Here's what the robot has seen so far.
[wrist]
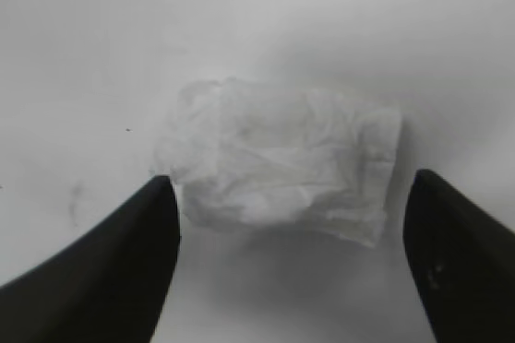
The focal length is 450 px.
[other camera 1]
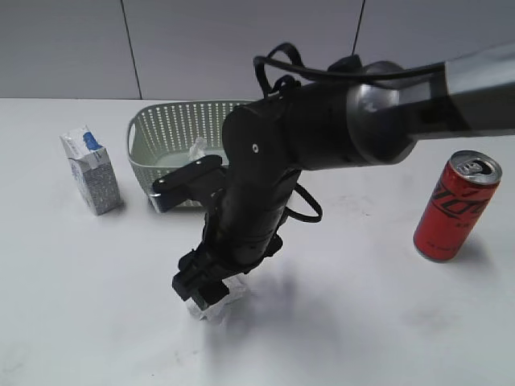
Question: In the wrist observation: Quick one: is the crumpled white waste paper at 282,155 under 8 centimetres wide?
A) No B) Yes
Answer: B

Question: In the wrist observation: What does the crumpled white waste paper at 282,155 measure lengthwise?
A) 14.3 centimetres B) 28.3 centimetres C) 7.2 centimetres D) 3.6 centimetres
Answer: C

